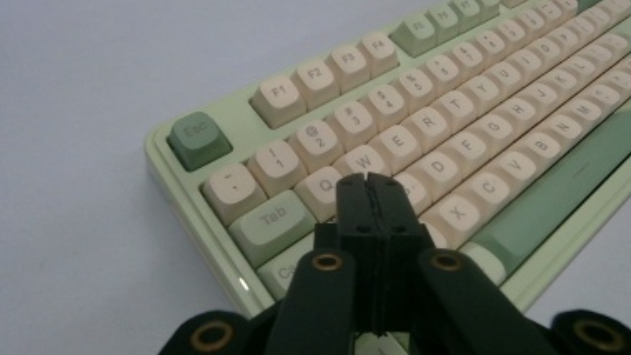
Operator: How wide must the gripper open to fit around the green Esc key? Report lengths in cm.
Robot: 2.0cm
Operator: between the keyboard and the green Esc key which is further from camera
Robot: the keyboard
